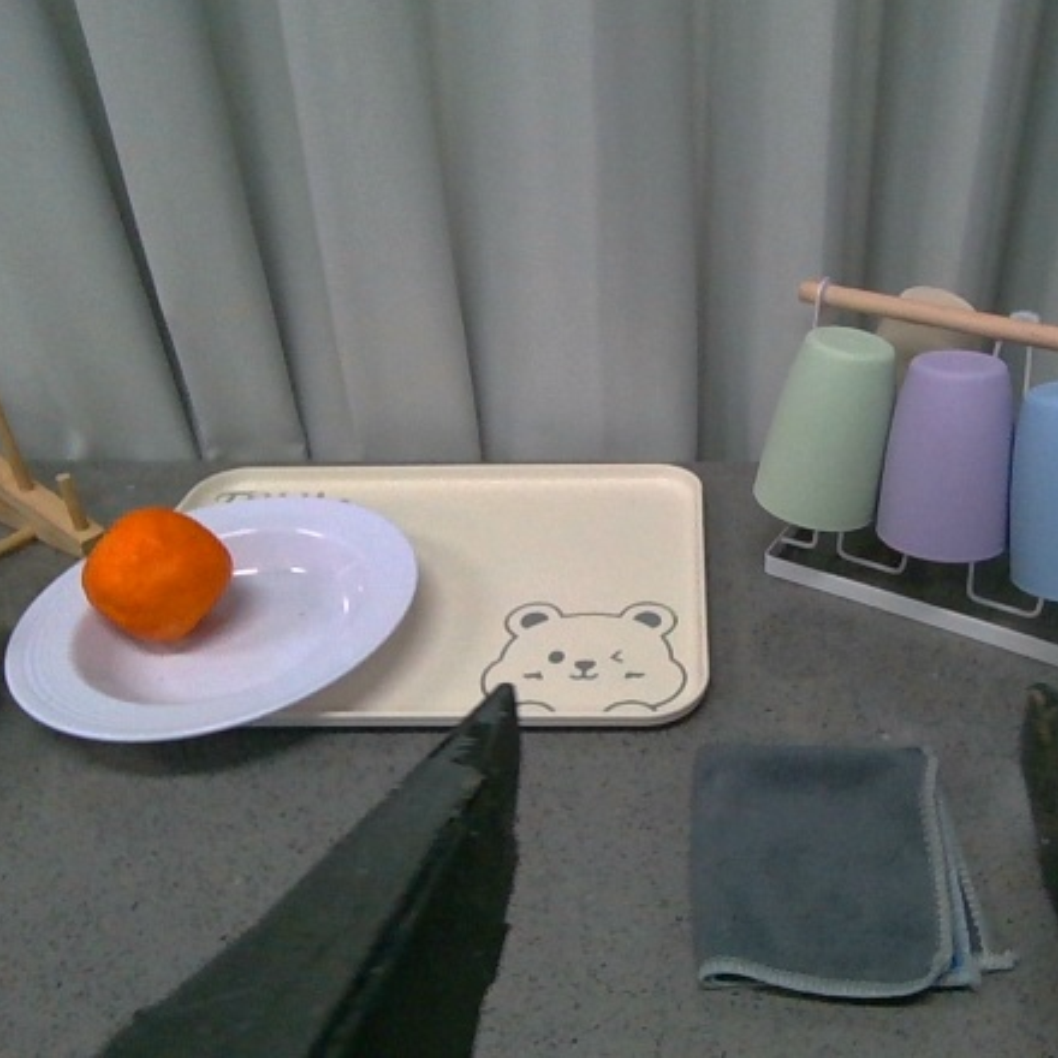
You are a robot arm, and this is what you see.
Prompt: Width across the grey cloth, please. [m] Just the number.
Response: 0.12

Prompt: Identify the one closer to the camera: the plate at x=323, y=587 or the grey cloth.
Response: grey cloth

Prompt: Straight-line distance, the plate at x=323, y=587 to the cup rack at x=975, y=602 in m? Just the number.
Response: 0.42

